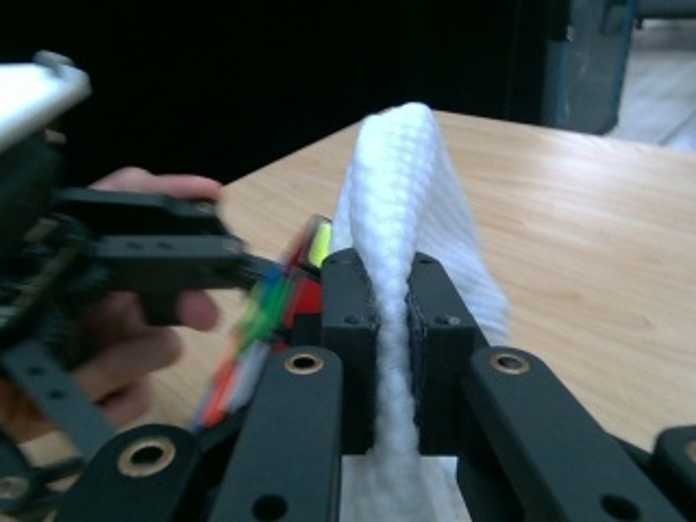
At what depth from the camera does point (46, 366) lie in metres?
0.131

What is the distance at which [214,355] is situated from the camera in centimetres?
31.0

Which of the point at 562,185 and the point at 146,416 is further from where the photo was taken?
the point at 562,185

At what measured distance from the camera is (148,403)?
20.2 cm

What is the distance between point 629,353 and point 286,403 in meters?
0.261

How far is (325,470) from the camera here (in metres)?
0.051

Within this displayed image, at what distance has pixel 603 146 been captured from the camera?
47.0cm

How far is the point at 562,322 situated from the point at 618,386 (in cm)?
5.1

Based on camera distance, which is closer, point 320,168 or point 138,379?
point 138,379

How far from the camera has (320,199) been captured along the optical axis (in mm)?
472

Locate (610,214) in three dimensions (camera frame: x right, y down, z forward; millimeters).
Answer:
(206, -37, 374)

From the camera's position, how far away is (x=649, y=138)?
6.129 feet

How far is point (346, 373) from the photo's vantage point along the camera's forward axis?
0.078 m

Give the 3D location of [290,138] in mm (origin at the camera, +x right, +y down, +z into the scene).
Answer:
(-148, -313, 1201)

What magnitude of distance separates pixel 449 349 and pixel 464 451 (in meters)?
0.016

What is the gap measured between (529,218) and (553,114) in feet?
4.028
